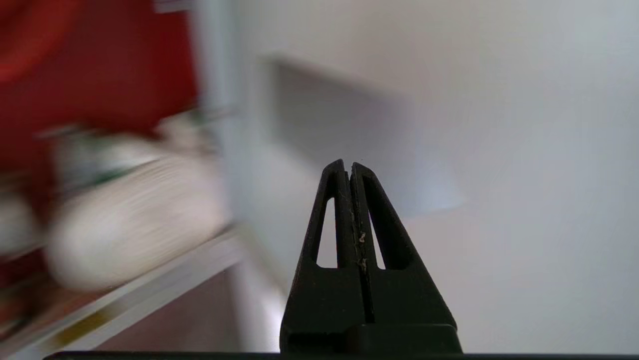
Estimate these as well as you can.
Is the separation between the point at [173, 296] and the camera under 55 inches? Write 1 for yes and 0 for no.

1

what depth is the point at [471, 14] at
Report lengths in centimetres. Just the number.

23.4

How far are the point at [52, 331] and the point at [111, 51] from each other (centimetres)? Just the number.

44.3

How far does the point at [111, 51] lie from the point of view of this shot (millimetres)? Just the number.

528

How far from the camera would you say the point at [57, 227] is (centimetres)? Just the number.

48.0

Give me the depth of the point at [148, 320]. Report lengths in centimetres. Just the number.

59.5

